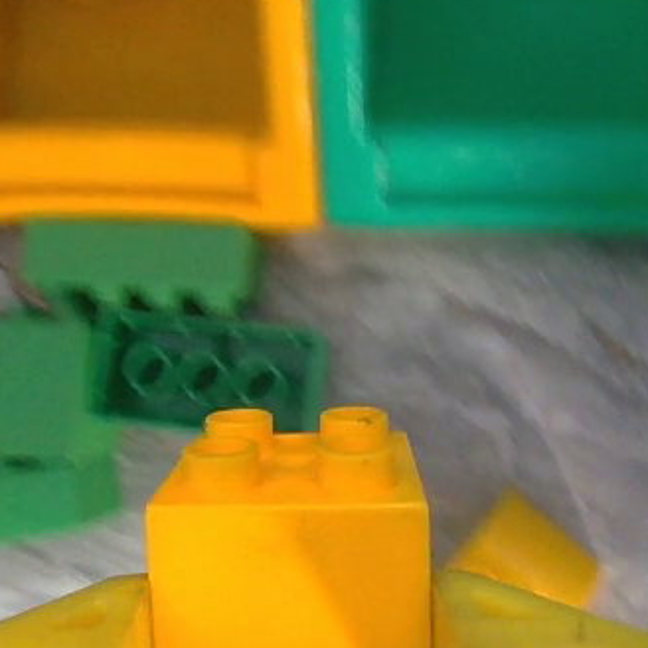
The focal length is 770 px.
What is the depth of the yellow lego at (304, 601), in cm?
8.2
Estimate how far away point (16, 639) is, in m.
0.074
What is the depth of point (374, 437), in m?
0.092
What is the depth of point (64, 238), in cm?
21.7
